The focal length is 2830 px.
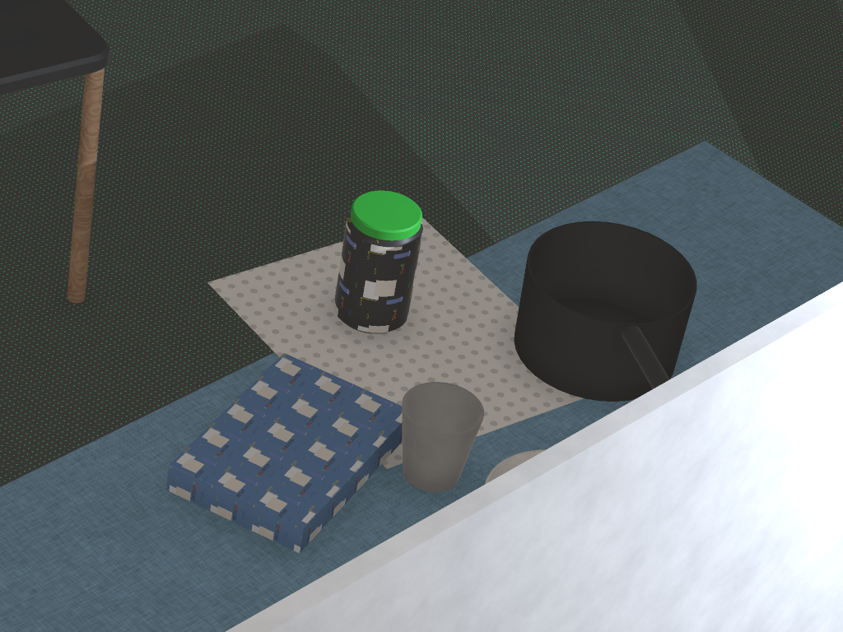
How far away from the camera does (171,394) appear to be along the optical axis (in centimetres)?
427.6

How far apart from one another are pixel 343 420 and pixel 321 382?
0.222 ft

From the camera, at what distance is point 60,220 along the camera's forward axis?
4586 millimetres

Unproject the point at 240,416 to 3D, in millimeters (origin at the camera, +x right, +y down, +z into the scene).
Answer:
(-198, 111, 3107)

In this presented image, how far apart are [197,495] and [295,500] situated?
107mm

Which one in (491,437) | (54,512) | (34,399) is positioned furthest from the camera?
(34,399)

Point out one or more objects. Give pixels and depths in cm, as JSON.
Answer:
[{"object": "pot", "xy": [605, 290], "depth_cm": 342.0}, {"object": "cup", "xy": [438, 434], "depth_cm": 304.1}]

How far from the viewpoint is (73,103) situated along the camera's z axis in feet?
15.947

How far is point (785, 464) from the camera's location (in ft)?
8.928

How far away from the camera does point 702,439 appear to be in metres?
2.556

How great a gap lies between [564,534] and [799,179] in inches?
103.50

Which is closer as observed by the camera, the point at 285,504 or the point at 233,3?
the point at 285,504

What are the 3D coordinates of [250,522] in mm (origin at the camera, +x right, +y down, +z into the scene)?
(-181, 219, 3011)

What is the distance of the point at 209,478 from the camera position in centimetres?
301.9

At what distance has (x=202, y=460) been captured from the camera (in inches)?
119.71

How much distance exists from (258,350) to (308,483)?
4.485 feet

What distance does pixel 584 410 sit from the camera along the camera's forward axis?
326.2 cm

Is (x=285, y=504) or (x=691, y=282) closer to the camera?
(x=285, y=504)
